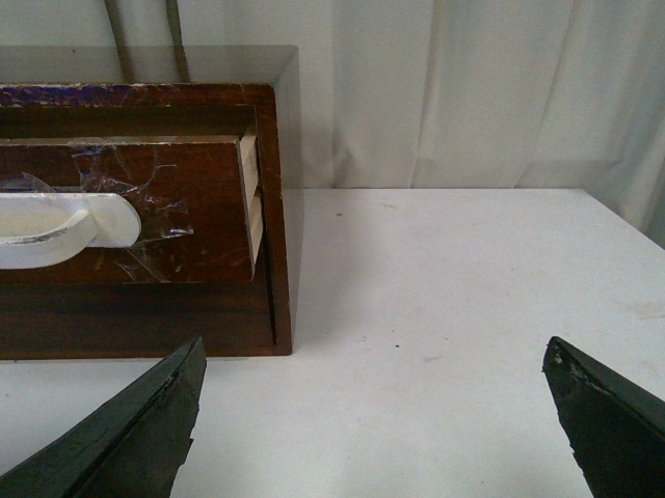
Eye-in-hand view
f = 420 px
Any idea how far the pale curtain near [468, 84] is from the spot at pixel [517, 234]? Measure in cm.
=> 21.3 cm.
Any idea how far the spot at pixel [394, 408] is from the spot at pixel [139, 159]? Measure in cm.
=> 24.1 cm.
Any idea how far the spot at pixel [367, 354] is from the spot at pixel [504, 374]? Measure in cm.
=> 11.4 cm.
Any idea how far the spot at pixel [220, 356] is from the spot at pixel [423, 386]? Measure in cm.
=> 16.8 cm.
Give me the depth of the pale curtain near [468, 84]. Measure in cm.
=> 55.5 cm.
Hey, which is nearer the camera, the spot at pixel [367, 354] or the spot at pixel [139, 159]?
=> The spot at pixel [139, 159].
